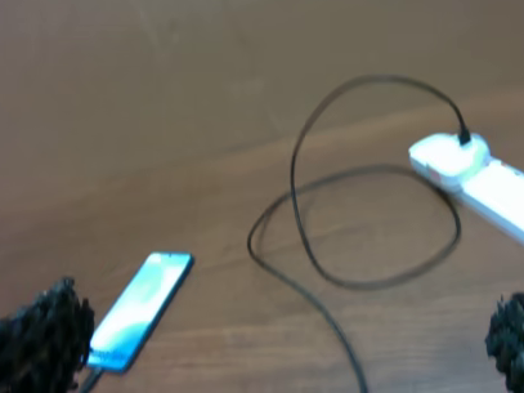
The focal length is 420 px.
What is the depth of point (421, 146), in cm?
55.7
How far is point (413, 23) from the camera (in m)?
0.631
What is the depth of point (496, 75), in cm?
66.6
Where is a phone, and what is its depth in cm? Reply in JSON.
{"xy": [129, 322], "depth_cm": 48.4}
